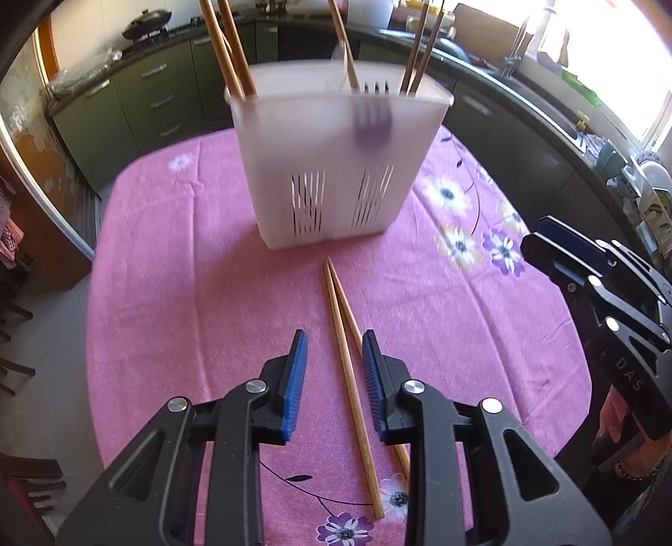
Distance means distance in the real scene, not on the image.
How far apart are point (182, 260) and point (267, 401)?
8.52 inches

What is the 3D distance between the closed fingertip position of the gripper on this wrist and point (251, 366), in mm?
103

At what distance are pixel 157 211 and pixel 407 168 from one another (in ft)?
0.942

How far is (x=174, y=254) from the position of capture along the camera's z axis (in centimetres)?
23.7

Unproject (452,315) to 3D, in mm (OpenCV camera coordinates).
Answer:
(117, 39, 234)

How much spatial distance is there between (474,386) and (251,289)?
23.0 cm

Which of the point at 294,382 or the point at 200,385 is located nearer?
the point at 294,382

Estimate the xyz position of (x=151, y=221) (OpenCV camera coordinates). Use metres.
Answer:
(-0.222, -0.065, 0.254)

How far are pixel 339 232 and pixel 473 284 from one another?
0.154 m

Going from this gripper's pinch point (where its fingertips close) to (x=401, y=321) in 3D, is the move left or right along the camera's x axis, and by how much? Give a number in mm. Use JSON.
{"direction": "right", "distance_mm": 62}

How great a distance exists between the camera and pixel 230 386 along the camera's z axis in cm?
18.7

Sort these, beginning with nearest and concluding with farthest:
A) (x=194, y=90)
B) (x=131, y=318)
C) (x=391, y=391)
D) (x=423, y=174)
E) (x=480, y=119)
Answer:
(x=391, y=391)
(x=131, y=318)
(x=423, y=174)
(x=480, y=119)
(x=194, y=90)

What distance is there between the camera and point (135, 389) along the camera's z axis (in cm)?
17.0

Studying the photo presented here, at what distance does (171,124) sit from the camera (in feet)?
3.828

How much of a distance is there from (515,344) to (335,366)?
0.199 meters

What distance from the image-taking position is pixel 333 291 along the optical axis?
23.2cm

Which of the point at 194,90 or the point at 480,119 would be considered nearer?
the point at 480,119

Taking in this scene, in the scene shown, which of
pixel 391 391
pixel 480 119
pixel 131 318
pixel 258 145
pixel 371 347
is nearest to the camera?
pixel 391 391

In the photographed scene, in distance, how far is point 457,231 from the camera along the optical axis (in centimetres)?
28.4

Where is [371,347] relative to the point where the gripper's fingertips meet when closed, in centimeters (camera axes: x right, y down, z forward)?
(1.7, -0.4, -2.4)

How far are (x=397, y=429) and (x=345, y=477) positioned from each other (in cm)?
15.2

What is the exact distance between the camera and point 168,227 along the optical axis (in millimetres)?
252

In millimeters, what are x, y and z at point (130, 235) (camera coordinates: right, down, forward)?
(-250, -49, 243)

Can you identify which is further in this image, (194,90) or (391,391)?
(194,90)

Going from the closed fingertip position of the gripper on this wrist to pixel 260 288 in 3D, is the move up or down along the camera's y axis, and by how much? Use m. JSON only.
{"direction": "up", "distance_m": 0.023}

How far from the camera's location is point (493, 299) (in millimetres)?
246

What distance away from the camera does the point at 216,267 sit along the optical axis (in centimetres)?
23.5
